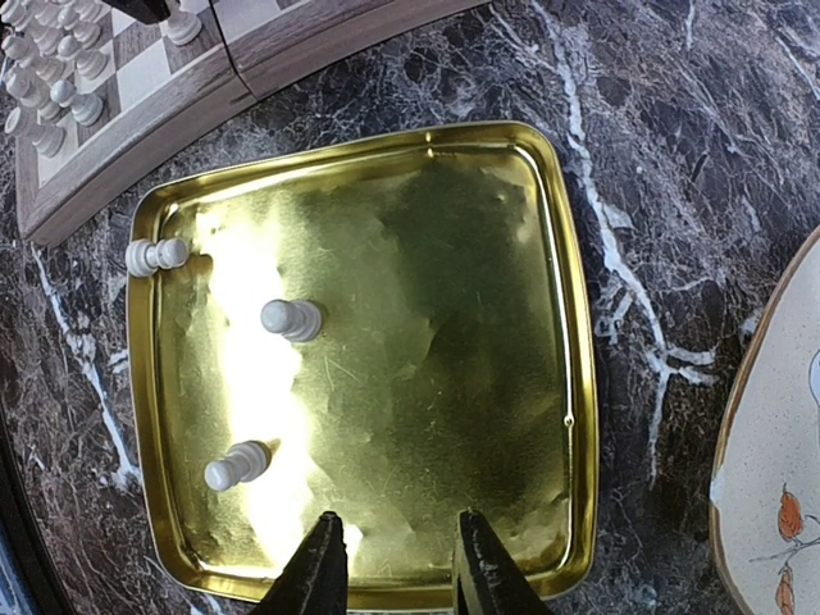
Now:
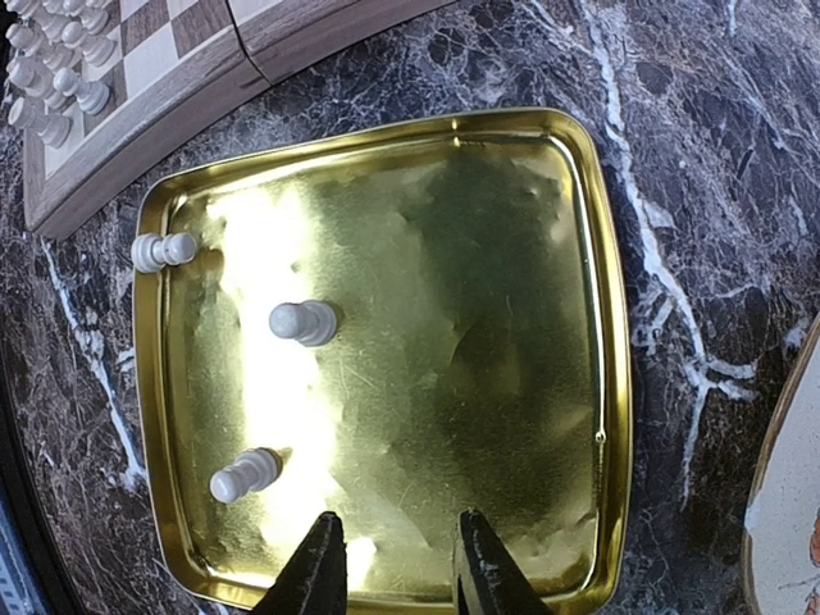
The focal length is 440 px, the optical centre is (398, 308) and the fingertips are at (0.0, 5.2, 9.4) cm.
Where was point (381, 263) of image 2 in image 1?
[361, 264]
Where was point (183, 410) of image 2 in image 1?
[175, 408]
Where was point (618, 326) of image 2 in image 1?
[581, 318]
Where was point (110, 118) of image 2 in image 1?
[105, 129]
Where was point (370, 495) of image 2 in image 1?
[356, 482]
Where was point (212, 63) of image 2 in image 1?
[203, 79]
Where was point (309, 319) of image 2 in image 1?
[297, 315]
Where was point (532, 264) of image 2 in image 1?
[500, 263]
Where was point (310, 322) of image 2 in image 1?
[298, 318]
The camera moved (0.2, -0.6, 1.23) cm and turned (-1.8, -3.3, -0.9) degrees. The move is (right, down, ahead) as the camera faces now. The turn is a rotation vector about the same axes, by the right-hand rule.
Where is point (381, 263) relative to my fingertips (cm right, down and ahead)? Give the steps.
In image 1: (361, 264)
Lens distortion: small
Corrected for the turn = (361, 264) rotated by (1.8, 3.3, 0.9) degrees = (387, 250)
Disparity in y = 250 - 263 = -13 px
Pixels from centre = 250 - 308 = -58 px
Depth = (focal length · move down - pixels from centre · move ahead) / disparity = (440 · (-0.6) - (-58) · 1.23) / (-13) = (-264 - (-71.34)) / (-13) = -192.66 / (-13) = 14.8 cm
Right of the camera = (x - centre x) · depth / focal length = (381 - 398) · 14.8 / 440 = -0.6 cm
Down from the camera = (y - centre y) · depth / focal length = (263 - 308) · 14.8 / 440 = -1.5 cm
From the fingertips = (right, down, depth) - fingertips = (-0.6, -1.5, 14.8) - (0.0, 5.2, 9.4) = (-0.6, -6.7, 5.4) cm
Between the fingers? no
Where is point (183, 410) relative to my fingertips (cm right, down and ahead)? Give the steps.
In image 1: (175, 408)
Lens distortion: too large to triangulate
Depth ≈ 16.0 cm
Right of the camera ≈ -8.7 cm
Down from the camera ≈ 4.1 cm
From the fingertips = (right, down, depth) - fingertips = (-8.7, 4.1, 16.0) - (0.0, 5.2, 9.4) = (-8.7, -1.1, 6.6) cm
Between the fingers? no
